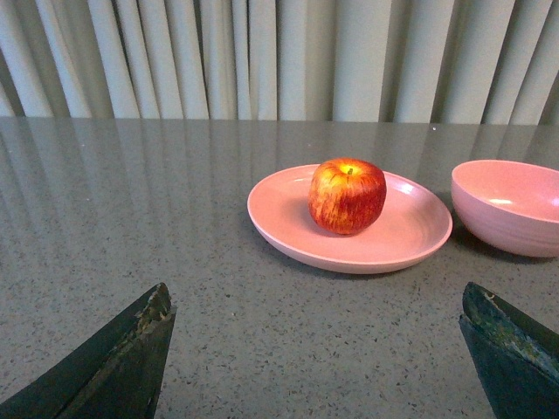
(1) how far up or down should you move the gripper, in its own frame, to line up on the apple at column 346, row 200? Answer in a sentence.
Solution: The up/down offset of the apple at column 346, row 200 from the tool axis, in the tool frame, is 6.8 cm down.
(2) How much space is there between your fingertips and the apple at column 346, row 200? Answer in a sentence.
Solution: Right now, the apple at column 346, row 200 is 20.2 cm from the gripper tips.
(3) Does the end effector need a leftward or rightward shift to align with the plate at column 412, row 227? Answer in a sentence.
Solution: The plate at column 412, row 227 is positioned to the gripper's right.
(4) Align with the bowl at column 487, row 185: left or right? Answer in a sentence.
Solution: The bowl at column 487, row 185 is positioned to the gripper's right.
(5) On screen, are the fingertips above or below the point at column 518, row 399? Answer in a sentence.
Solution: In the picture, the fingertips are above the point at column 518, row 399.
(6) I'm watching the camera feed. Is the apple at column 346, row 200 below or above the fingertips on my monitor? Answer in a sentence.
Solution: The apple at column 346, row 200 appears above the fingertips in the image.
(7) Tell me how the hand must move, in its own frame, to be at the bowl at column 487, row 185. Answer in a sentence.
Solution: Using the gripper's own axes, the move from the fingertips to the bowl at column 487, row 185 is 21.8 cm right, 9.1 cm down and 26.3 cm forward.
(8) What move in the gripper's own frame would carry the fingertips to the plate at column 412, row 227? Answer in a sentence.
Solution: In gripper coordinates, the offset from the fingertips to the plate at column 412, row 227 is 12.3 cm right, 11.3 cm down and 21.2 cm forward.
